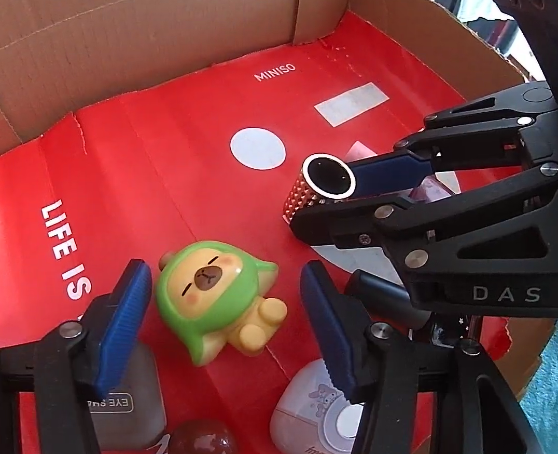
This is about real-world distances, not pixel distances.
<question>What's the straight distance from the point at (353, 182) over to the point at (108, 177)? Round it.</question>
<answer>12 cm</answer>
<question>I want to know how far the point at (157, 244) is from the point at (343, 179). Round it.</question>
<answer>9 cm</answer>
<question>is the point at (111, 24) behind the point at (188, 425) depth-wise</question>
<answer>Yes</answer>
<question>Of the point at (108, 177) and the point at (17, 294), which sits deeper in the scene?</question>
<answer>The point at (108, 177)</answer>
<question>Compute the depth of the point at (343, 179) in camera coordinates. Round it.</question>
<answer>14 cm</answer>
<question>I want to know how far the point at (353, 182) is from the camera. Round it.</question>
<answer>14 cm</answer>
<question>Measure the point at (188, 425) to the point at (17, 294), straight line. Round it.</question>
<answer>10 cm</answer>
<question>Can you tell how far the point at (157, 244) is from the camera? Round it.</question>
<answer>14 cm</answer>
